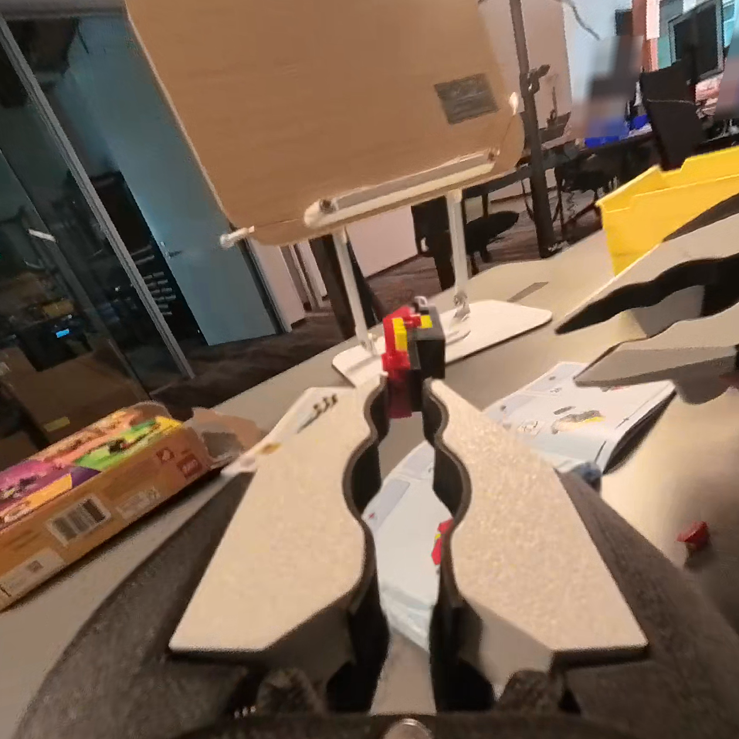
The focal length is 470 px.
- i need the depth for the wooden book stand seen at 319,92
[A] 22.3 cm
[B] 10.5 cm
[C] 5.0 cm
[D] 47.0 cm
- [D]
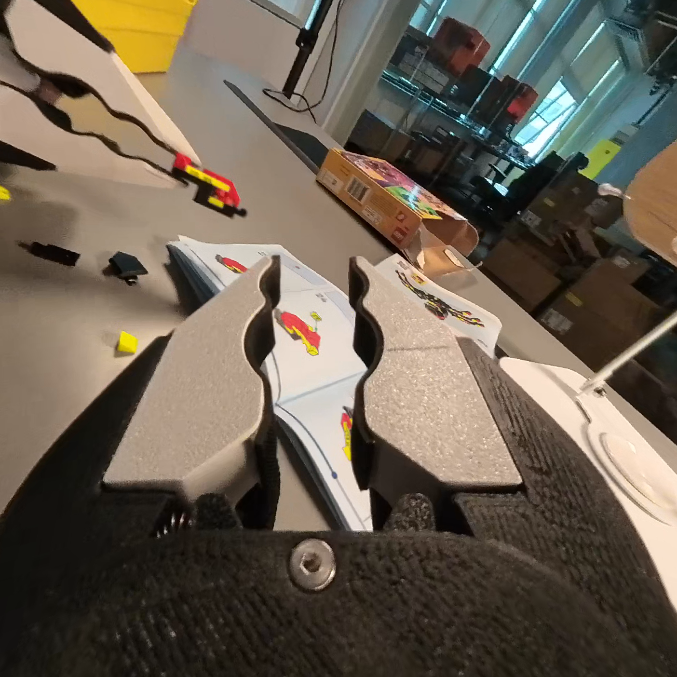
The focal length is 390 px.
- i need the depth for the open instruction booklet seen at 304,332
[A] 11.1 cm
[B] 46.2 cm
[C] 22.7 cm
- [C]
